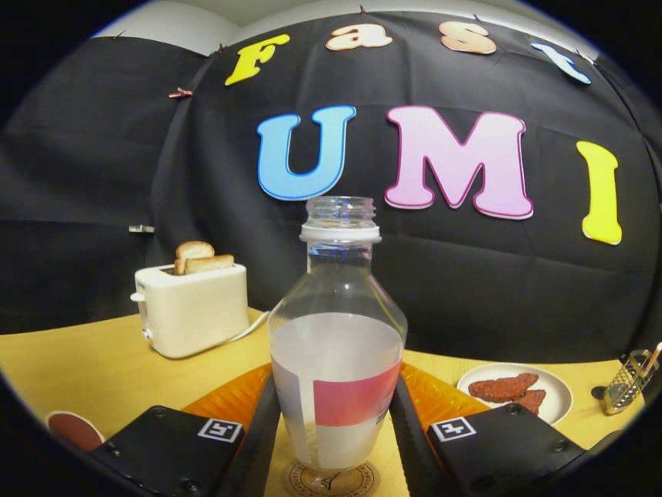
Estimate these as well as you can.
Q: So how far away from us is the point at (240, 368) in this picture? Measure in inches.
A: 14
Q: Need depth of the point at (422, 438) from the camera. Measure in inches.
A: 2
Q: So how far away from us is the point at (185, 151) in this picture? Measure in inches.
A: 34
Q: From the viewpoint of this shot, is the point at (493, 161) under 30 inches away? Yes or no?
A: yes
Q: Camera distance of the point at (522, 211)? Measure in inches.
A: 16
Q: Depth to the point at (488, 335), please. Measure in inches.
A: 18
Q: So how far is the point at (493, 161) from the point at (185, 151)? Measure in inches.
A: 42
